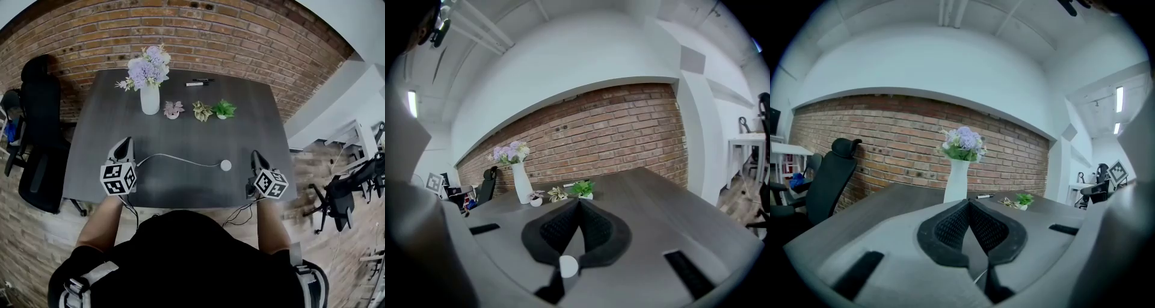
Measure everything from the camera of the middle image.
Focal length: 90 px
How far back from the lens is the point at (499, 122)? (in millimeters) 723 mm
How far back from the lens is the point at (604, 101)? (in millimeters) 645 mm
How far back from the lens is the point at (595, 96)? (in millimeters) 655 mm
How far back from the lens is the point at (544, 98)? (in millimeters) 599 mm
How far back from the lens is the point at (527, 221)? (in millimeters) 282 mm
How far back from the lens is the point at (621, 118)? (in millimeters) 629 mm
